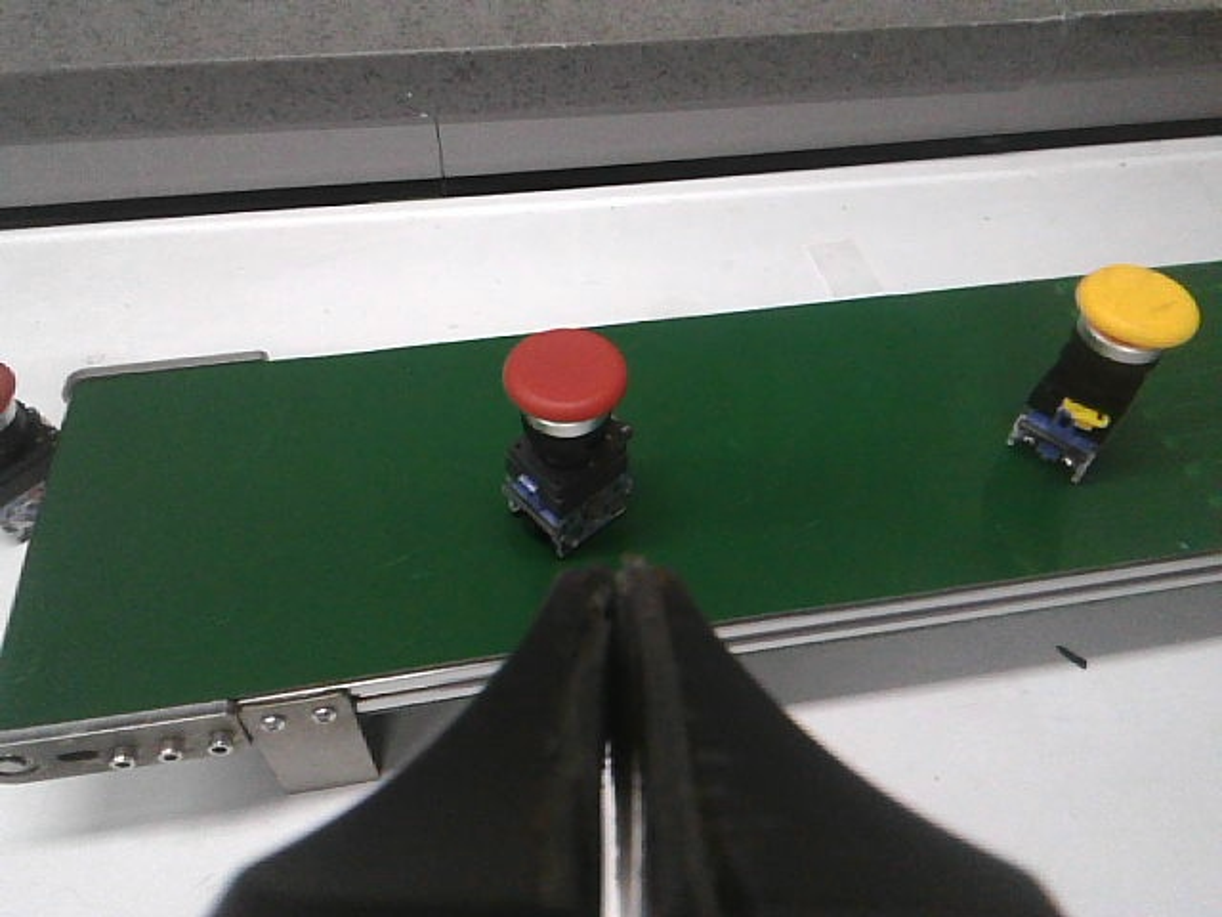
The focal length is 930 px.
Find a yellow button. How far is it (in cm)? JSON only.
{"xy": [1131, 304], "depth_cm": 30.4}
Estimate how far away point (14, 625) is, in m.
0.305
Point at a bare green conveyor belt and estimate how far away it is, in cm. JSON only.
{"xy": [281, 524], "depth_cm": 33.3}
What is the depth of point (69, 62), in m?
0.483
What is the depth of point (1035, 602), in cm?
33.3
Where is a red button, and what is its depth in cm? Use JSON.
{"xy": [566, 377], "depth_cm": 28.6}
